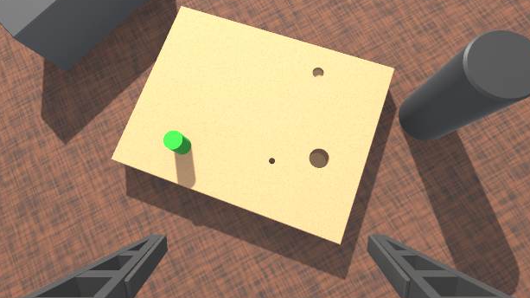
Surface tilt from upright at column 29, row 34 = 0 degrees
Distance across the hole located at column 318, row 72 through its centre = 0.9 cm
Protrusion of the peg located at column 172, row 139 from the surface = 1.8 cm
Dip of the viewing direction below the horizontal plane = 76 degrees
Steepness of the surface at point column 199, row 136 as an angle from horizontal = 0 degrees
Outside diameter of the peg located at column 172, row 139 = 1.4 cm
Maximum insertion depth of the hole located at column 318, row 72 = 0.3 cm
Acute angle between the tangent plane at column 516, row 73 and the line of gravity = 90 degrees
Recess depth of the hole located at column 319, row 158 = 1.5 cm
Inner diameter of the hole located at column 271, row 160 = 0.5 cm
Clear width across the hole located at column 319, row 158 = 1.5 cm
